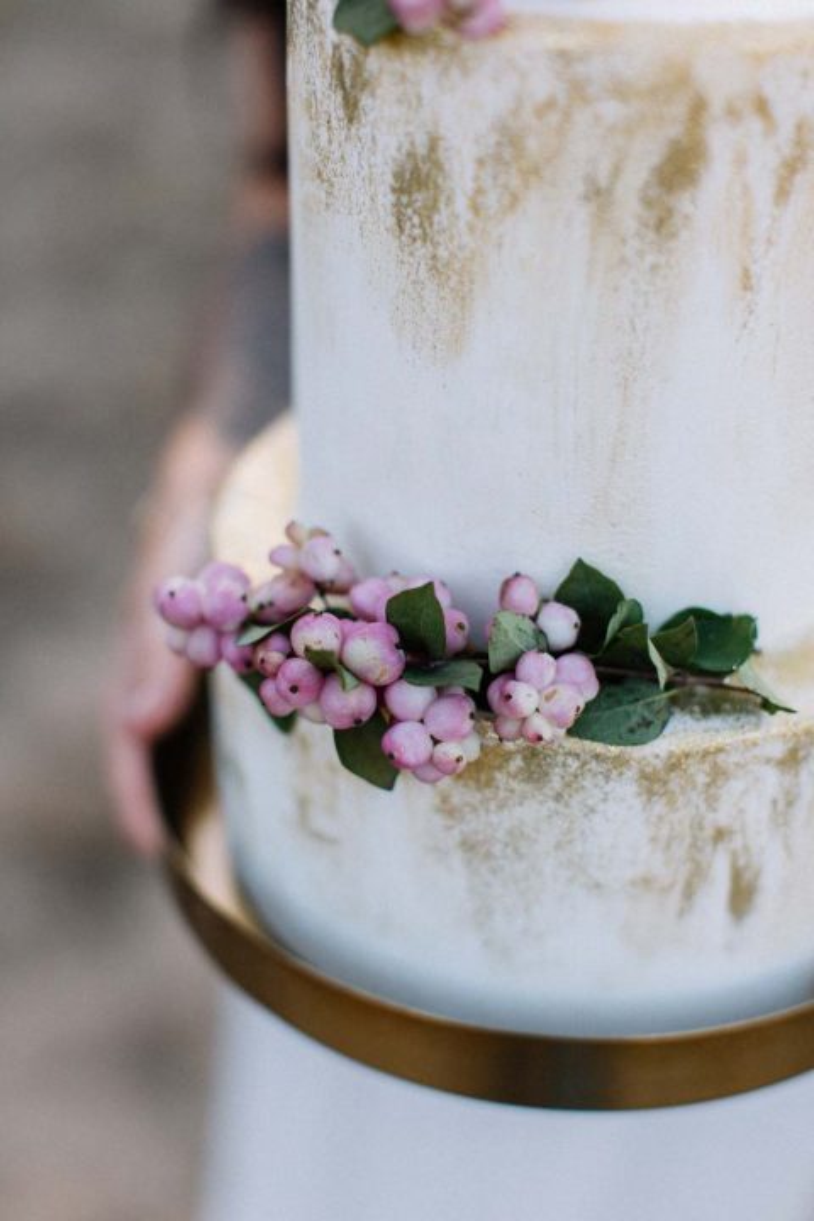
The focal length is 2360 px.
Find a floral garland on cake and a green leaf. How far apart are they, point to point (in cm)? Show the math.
Floral garland on cake: at (436, 670), depth ~ 53.6 cm
Green leaf: at (624, 714), depth ~ 54.1 cm
Gap in the image plane ~ 4.4 cm
Depth gap = 54.1 - 53.6 = 0.5 cm
Distance = sqrt(gap in the image plane**2 + depth gap**2) = sqrt(4.4**2 + 0.5**2) = 4.4 cm
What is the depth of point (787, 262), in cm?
52.4
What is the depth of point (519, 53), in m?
0.507
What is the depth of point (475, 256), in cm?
52.9
